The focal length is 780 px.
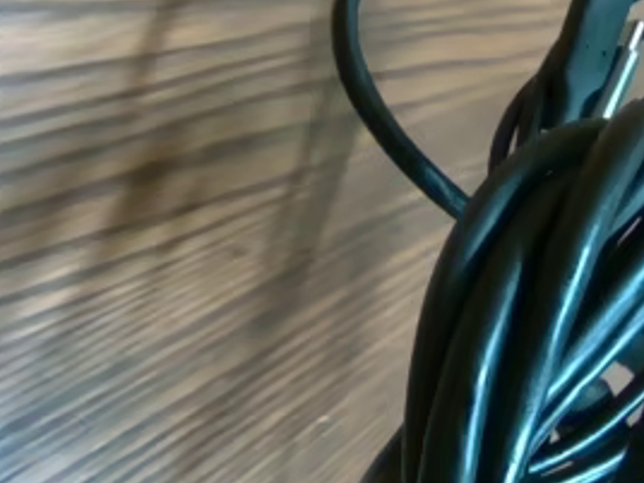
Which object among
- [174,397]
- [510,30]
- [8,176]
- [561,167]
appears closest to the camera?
[561,167]

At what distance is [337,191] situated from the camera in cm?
20.1

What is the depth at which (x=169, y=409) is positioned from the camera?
171mm

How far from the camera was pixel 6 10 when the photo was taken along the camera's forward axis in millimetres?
136

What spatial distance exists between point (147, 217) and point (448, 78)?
10.9 centimetres

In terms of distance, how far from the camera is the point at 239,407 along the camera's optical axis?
186mm

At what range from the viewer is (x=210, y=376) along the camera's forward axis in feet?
0.585

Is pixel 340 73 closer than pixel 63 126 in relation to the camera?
No

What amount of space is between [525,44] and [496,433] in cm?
21.0

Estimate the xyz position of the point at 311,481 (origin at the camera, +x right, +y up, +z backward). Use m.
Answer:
(-0.002, -0.063, -0.208)

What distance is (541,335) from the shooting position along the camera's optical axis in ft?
0.271

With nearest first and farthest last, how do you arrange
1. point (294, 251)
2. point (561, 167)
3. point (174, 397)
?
point (561, 167) < point (174, 397) < point (294, 251)

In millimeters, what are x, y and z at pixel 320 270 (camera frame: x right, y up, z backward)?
(1, -7, -200)

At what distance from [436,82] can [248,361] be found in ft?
0.323

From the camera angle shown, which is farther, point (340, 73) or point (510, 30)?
point (510, 30)

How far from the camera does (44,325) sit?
0.148 m

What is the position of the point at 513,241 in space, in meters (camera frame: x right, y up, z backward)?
(0.022, 0.000, -0.088)

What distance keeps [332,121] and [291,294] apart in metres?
0.044

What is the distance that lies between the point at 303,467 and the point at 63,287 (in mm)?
85

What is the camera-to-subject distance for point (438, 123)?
0.231 meters

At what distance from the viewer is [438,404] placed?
3.22 inches

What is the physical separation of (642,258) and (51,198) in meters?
0.102

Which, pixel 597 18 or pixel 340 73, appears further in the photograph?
pixel 340 73
